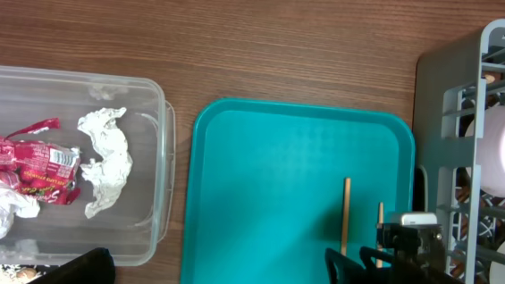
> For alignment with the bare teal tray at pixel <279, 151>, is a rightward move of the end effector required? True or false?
True
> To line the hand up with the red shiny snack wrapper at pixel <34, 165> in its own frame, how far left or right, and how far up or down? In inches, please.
10.4 in to the left, then 3.3 in down
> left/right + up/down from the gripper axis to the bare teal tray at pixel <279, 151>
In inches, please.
1.4 in to the right, then 3.6 in down
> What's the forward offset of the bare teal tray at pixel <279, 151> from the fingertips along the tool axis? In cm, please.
29.4 cm
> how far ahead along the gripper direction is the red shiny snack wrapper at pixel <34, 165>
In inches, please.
9.4 in
